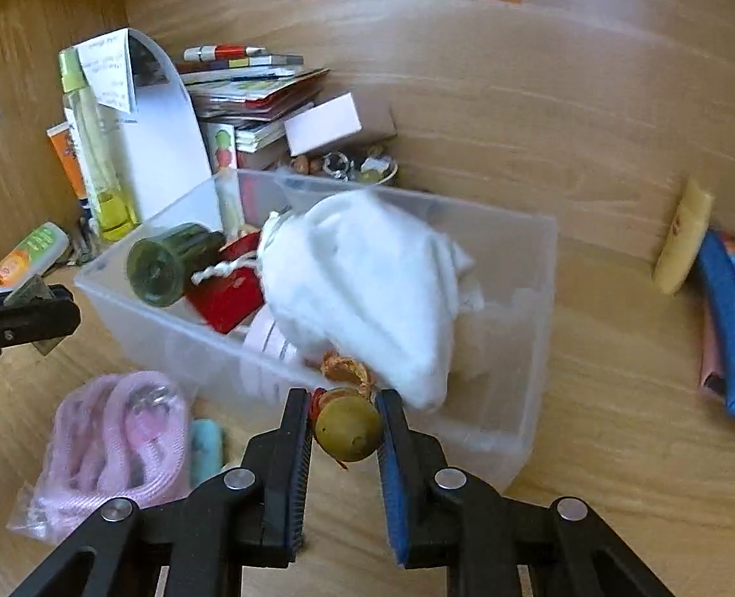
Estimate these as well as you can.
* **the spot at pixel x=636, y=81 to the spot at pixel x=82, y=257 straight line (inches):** 21
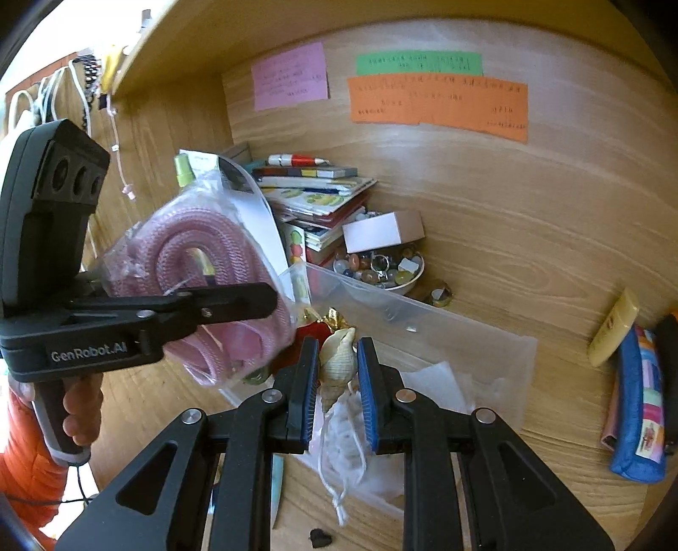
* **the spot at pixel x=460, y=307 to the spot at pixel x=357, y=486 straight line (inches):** 10
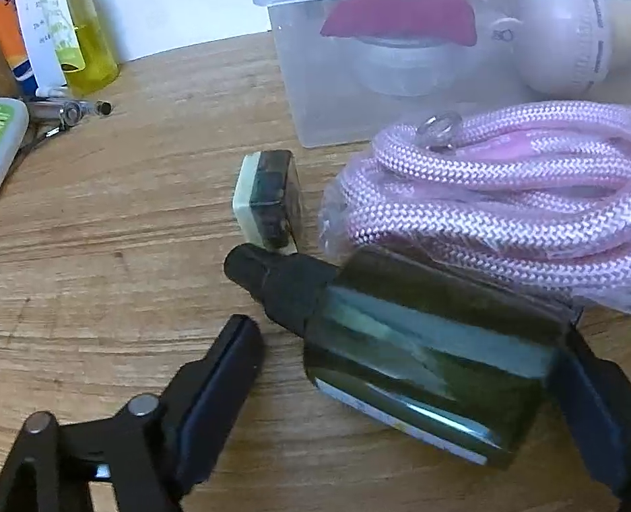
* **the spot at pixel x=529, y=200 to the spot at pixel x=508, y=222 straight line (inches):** 1
